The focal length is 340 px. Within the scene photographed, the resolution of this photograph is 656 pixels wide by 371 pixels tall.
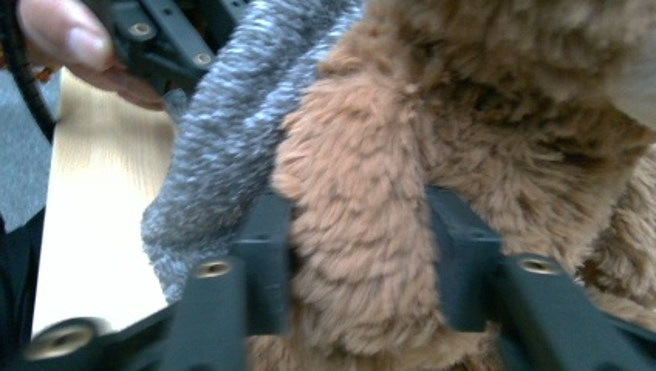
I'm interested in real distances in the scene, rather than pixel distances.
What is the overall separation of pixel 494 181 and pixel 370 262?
37mm

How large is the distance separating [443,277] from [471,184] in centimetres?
2.5

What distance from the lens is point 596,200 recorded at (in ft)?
0.28

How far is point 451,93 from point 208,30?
12.5 cm

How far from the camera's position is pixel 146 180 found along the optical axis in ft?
0.74

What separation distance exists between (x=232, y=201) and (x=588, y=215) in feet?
0.35

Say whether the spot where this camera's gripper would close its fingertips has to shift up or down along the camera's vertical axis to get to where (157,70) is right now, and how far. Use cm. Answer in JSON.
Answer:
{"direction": "up", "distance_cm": 5.4}

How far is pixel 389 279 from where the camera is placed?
0.251 feet

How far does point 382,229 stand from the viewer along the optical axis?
3.06 inches

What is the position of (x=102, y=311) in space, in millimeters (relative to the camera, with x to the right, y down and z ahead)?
(-111, 63, 166)

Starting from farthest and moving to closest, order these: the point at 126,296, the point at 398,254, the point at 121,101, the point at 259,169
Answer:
the point at 121,101 → the point at 126,296 → the point at 259,169 → the point at 398,254

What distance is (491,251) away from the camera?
67 mm

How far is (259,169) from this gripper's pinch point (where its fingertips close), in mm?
35

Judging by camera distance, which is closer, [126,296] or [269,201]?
[269,201]

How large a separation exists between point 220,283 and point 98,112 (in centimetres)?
26.8

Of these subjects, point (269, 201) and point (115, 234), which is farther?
point (115, 234)

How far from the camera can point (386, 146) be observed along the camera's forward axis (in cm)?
9.5

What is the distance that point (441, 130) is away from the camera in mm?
100

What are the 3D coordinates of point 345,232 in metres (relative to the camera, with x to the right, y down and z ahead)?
(0.004, 0.011, 0.078)

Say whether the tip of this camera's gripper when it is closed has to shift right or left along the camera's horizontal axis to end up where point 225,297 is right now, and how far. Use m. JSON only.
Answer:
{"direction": "left", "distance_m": 0.026}

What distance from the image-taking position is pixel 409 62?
97mm

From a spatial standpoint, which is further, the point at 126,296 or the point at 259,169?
the point at 126,296

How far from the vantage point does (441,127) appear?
100mm

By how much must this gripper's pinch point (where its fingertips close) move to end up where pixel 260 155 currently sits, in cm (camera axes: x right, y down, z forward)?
(-3.2, -1.7, 0.3)

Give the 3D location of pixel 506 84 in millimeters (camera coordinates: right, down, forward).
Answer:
(41, -23, 77)

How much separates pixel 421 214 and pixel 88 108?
11.29 inches

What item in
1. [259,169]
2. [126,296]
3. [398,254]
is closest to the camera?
[398,254]
